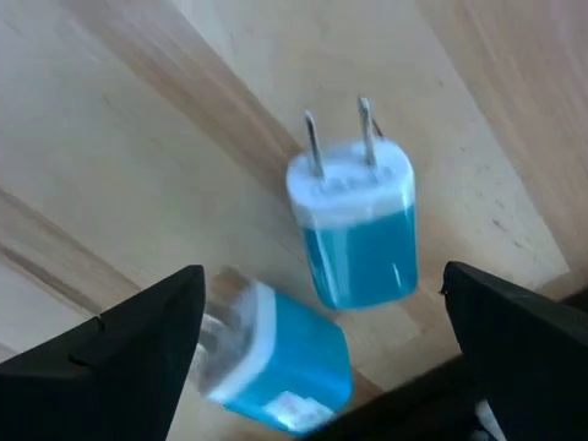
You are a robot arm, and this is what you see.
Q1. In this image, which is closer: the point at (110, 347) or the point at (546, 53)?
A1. point at (110, 347)

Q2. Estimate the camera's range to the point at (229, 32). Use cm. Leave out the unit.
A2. 9.6

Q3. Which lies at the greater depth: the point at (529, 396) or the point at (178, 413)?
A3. point at (178, 413)

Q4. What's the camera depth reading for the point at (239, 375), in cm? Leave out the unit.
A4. 11.2

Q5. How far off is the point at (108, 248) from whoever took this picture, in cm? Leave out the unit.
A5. 12.7

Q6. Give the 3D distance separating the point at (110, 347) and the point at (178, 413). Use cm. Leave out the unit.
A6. 13.1

